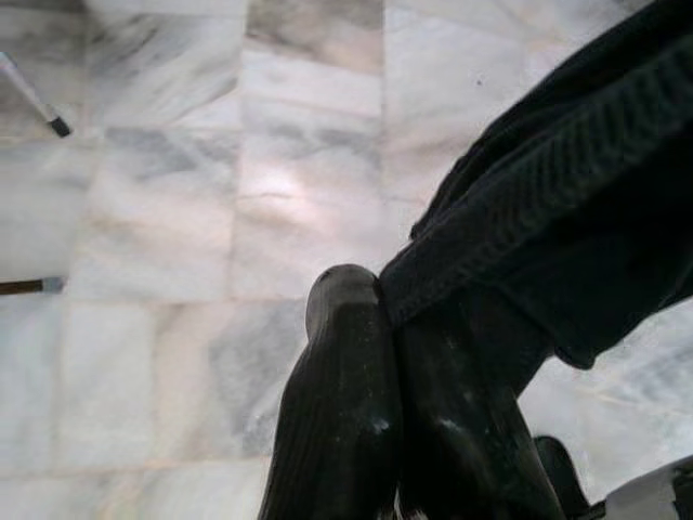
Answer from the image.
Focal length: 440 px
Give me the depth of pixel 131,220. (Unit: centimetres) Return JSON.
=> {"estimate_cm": 76.6}
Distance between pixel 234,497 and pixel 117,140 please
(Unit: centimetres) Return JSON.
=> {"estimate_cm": 66.3}
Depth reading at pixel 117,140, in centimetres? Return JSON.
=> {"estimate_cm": 82.2}
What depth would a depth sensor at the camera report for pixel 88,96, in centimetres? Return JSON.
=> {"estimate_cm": 85.0}
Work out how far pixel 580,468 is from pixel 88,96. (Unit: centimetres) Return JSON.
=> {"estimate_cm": 109.1}
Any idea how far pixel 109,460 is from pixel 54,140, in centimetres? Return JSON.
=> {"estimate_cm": 58.8}
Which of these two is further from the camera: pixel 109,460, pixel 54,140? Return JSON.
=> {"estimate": "pixel 54,140"}
